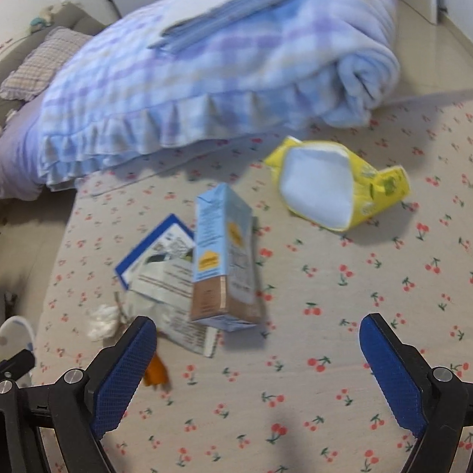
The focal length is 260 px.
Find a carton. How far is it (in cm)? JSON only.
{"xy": [224, 303], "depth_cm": 17.7}
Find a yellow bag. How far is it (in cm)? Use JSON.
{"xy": [324, 182], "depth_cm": 20.8}
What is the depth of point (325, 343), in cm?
18.9
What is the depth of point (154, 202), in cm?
31.6
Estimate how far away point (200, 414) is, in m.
0.181
